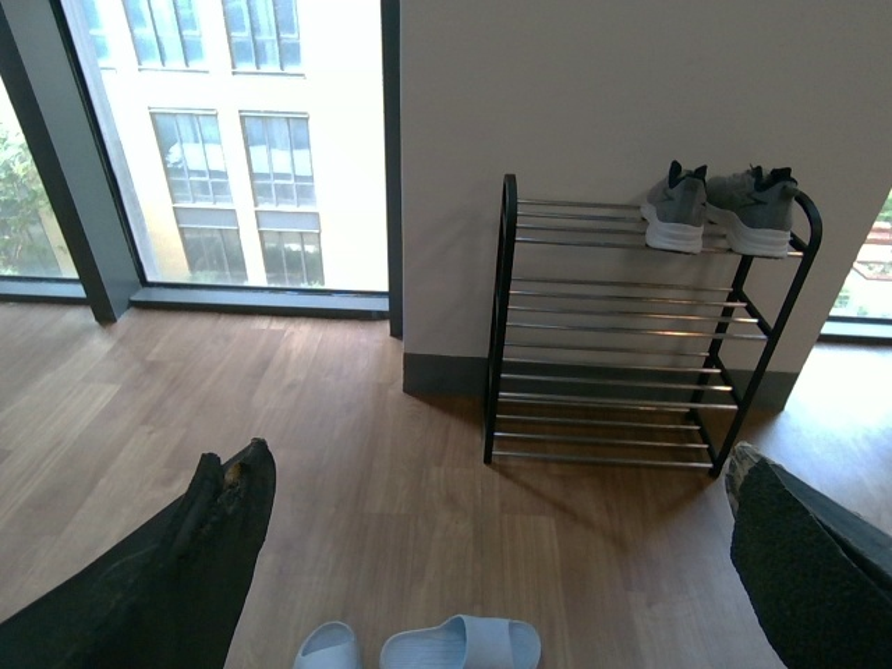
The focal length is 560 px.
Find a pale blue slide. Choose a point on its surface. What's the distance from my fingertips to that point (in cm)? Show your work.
Where the fingertips would meet: pixel (494, 457), depth ≈ 10.2 cm
Pale blue slide: pixel (468, 641), depth ≈ 74.3 cm
Ahead = object depth - fingertip depth = 74.3 - 10.2 = 64.1 cm
Right of the fingertips ≈ 2.3 cm
Down from the fingertips ≈ 38.5 cm
Distance = √(ahead² + right² + down²) = √(64.1² + 2.3² + 38.5²) = 74.8 cm
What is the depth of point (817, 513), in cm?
7.8
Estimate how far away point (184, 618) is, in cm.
7.2
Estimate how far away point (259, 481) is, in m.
0.092
